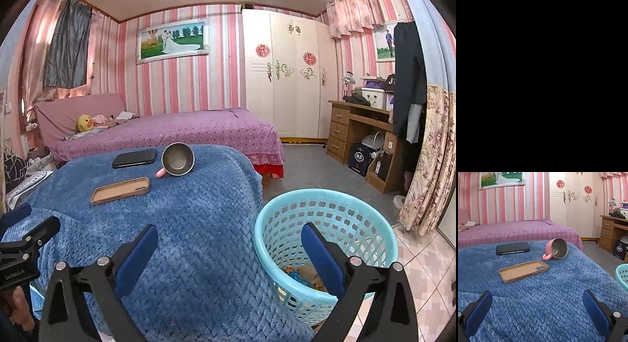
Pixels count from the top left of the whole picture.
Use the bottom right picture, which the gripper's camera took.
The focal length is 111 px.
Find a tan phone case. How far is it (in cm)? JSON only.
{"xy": [523, 270], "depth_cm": 34.1}
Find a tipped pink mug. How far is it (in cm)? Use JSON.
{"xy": [556, 251], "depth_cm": 45.4}
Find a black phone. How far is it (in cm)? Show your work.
Location: (513, 250)
Opposite edges: (495, 250), (529, 246)
Size in the image = √((529 − 495)² + (250 − 246)²) = 34 px
Physical size ≈ 15.6 cm
Depth = focal length × physical size / size in the image = 111 × 15.6 / 34 = 50.9 cm
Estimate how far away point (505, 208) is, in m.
2.698
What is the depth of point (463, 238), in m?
1.052
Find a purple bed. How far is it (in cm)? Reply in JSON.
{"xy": [504, 234], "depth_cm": 109.6}
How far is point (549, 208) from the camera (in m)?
2.320
